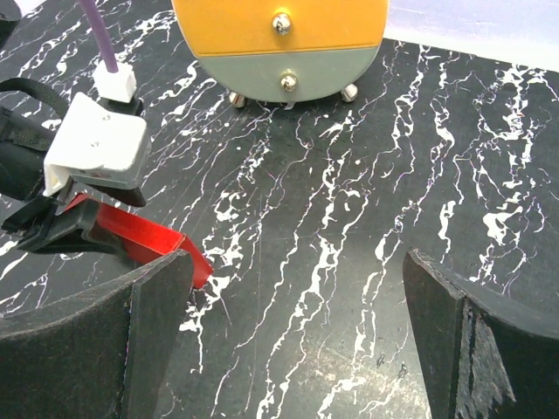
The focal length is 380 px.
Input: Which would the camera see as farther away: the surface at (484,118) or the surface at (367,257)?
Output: The surface at (484,118)
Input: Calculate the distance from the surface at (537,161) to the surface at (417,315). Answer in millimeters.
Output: 415 mm
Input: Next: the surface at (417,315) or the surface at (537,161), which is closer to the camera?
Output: The surface at (417,315)
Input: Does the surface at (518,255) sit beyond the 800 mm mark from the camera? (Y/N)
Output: N
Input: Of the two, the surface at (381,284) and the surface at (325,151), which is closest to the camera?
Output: The surface at (381,284)
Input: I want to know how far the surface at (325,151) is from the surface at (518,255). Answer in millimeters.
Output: 251 mm
